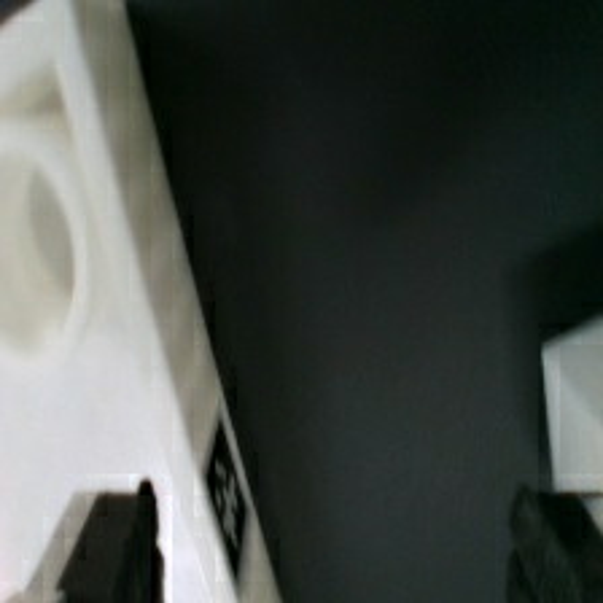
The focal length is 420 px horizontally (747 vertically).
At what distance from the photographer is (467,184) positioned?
0.410 ft

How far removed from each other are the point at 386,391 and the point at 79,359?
0.305 ft

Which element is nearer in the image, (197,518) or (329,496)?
(197,518)

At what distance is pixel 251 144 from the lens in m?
0.12

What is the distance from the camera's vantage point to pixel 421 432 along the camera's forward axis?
0.14 m

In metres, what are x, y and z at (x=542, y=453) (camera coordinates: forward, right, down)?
(0.140, 0.077, 0.029)

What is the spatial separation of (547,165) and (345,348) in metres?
0.07

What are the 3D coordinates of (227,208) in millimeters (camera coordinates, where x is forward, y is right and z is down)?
(126, -23, -15)

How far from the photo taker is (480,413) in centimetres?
13.8

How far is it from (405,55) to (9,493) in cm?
14.3

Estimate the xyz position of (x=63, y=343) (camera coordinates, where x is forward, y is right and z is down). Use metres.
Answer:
(0.124, -0.071, 0.008)

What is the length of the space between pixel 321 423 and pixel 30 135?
0.314 ft

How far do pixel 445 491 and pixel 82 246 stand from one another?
0.394 feet

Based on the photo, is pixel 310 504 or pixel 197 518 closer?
pixel 197 518

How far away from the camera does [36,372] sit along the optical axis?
12.6cm

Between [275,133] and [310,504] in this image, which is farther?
[310,504]

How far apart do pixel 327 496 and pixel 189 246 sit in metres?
0.06

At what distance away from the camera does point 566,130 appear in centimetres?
12.2

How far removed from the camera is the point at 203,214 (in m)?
0.13

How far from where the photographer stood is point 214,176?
4.89 inches

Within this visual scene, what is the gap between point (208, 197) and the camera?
0.12m
